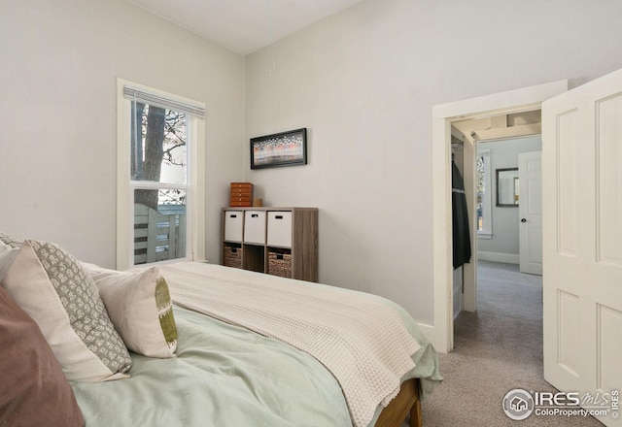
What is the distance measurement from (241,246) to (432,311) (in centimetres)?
199

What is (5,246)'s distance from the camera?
1.06 m

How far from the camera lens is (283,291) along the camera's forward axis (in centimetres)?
163

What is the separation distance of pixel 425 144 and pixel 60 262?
2428 millimetres

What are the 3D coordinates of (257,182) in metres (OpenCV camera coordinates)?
(-0.65, -0.37, 3.63)

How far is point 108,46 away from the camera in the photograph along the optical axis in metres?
2.58

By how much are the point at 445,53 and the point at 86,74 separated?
9.49 feet

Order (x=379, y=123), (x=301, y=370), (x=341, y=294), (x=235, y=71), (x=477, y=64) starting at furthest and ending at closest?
(x=235, y=71) → (x=379, y=123) → (x=477, y=64) → (x=341, y=294) → (x=301, y=370)

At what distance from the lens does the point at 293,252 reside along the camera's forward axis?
2.83 metres

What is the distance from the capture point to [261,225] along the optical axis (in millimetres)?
3094

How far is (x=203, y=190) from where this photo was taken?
329 centimetres

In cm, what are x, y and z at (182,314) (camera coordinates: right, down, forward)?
(-57, 45, 133)

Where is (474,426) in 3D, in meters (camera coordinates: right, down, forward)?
(0.85, 1.11, 1.58)

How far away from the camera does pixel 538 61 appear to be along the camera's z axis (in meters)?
2.05

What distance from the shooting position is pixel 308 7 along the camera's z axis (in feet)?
9.39

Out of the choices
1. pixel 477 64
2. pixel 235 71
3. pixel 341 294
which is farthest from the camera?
pixel 235 71

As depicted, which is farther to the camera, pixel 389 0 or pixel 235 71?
pixel 235 71

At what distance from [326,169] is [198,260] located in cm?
166

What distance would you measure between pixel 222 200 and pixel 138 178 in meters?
0.90

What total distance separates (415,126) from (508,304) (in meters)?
2.55

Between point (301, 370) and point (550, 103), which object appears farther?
point (550, 103)

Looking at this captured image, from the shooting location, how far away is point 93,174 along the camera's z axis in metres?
2.51

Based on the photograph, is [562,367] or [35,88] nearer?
[562,367]
